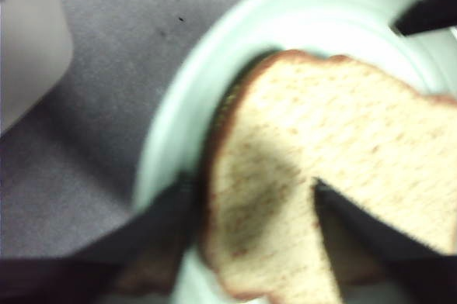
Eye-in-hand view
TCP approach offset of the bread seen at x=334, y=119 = 26 millimeters
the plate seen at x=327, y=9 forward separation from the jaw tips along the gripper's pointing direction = 58 millimeters
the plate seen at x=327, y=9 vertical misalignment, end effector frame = Up 61 millimeters
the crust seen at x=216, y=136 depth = 132 millimeters
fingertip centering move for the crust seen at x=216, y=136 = Left 14 millimeters, up 19 millimeters
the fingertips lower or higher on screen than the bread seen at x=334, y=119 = Lower
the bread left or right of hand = Right
